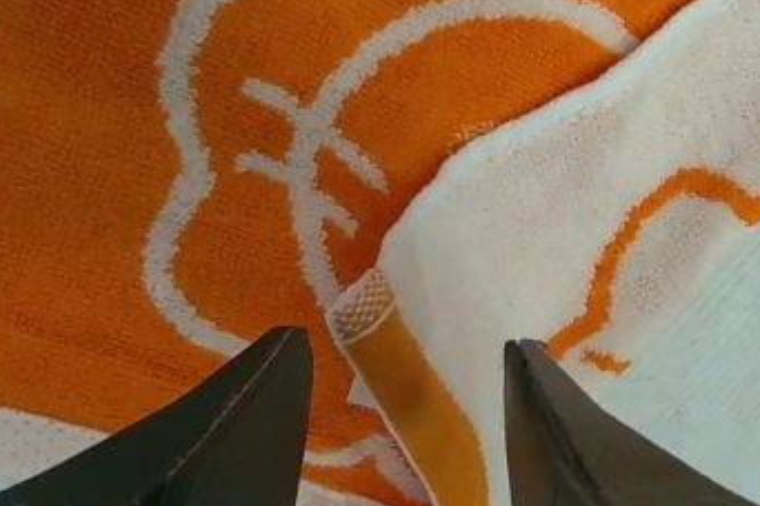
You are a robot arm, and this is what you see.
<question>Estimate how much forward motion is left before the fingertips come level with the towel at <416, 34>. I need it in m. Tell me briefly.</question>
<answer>Estimated 0.062 meters.</answer>
